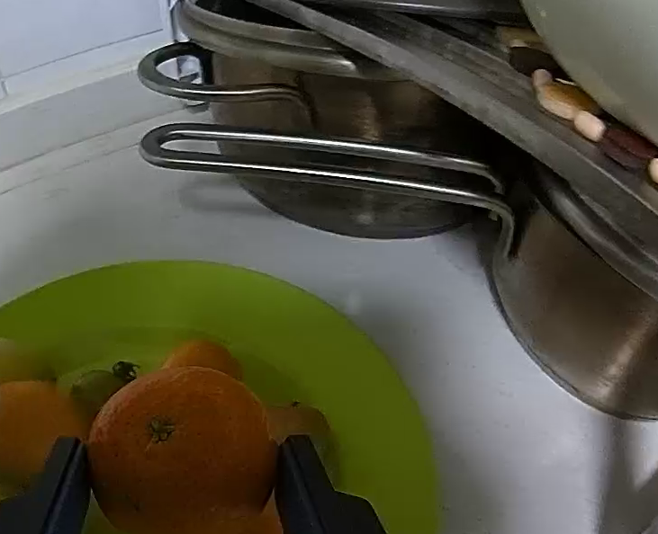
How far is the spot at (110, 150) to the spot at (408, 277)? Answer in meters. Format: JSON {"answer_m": 0.223}
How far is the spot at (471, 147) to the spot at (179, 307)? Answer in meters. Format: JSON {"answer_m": 0.157}
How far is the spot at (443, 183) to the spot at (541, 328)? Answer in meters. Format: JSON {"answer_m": 0.077}
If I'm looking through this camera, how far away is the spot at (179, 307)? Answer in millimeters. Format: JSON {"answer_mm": 241}
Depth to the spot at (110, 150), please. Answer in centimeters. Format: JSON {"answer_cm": 35.9}
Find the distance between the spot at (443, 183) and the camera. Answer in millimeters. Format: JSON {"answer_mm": 229}
